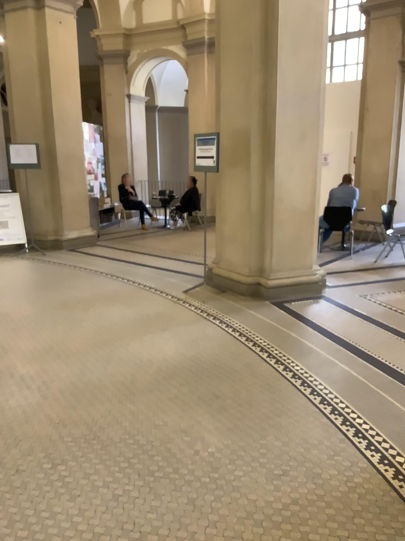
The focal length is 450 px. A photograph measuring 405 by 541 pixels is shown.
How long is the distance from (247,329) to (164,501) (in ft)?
7.32

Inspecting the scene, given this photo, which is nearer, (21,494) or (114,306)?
(21,494)

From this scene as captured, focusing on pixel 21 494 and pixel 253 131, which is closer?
pixel 21 494

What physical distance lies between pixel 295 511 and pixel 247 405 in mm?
903

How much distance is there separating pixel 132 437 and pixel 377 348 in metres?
2.20

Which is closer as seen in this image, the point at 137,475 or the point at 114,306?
the point at 137,475

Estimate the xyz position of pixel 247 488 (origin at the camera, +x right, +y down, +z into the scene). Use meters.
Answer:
(0.21, 1.06, 2.19)

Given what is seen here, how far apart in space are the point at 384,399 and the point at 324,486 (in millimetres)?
993

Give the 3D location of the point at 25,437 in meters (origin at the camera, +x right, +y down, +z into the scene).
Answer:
(-1.02, 0.96, 2.59)

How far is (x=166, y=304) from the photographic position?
4.89 m

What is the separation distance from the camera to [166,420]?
2748mm

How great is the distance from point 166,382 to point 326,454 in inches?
48.5

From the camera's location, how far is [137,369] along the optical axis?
3.42m

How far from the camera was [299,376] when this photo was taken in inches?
130

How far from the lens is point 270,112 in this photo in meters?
4.81

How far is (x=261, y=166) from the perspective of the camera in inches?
195

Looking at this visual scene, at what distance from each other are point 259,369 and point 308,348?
58cm

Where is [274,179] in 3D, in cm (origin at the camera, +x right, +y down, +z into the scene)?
(76, -95, 484)

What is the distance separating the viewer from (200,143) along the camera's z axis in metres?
4.90

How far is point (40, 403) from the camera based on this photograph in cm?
295

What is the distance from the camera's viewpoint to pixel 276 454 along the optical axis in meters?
2.43
